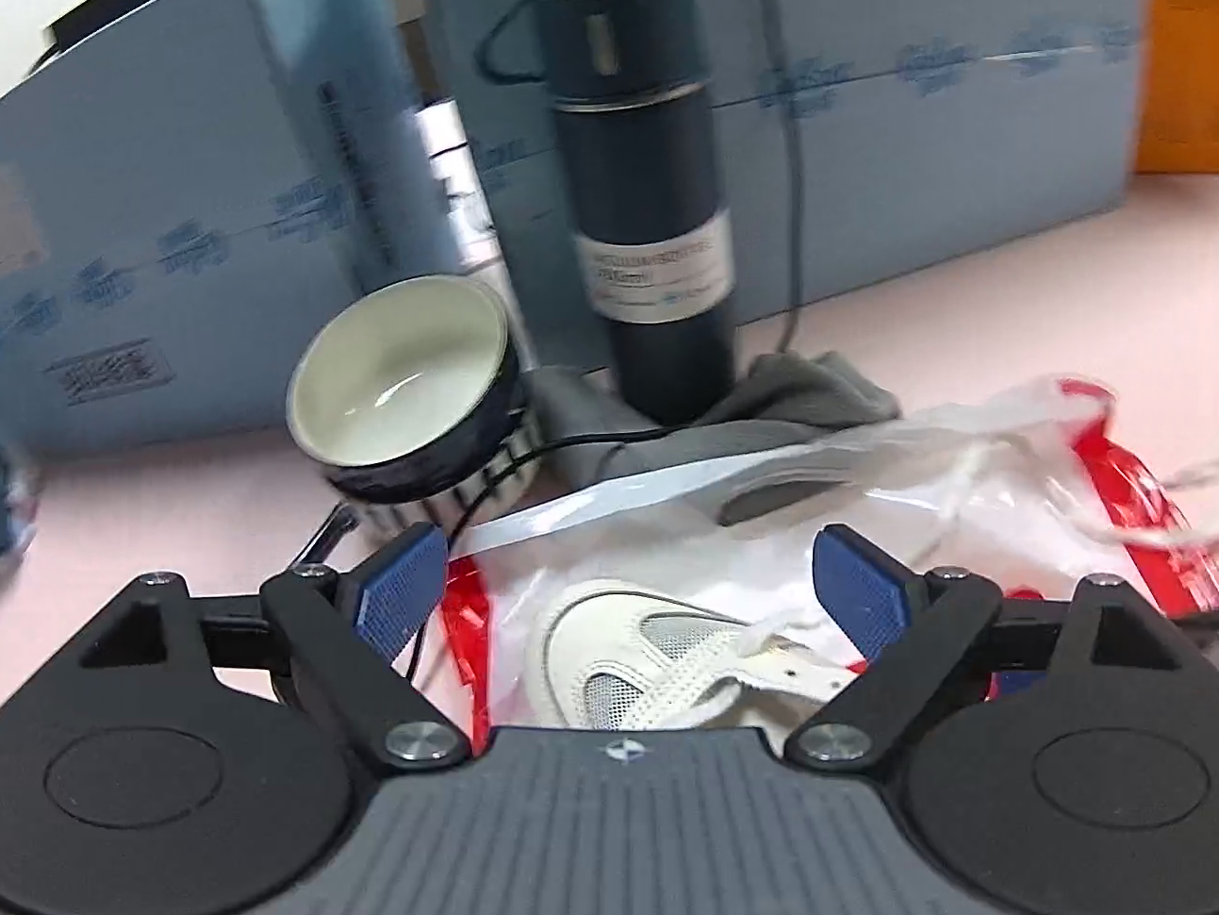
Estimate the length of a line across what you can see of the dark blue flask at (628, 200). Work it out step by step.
Real size ≈ 6.6 cm
Opposite edges: (568, 212), (724, 183)
Size in pixels = √((724 - 568)² + (212 - 183)²) = 159 px
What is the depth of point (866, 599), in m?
0.116
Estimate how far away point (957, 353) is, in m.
0.371
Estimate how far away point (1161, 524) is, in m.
0.240
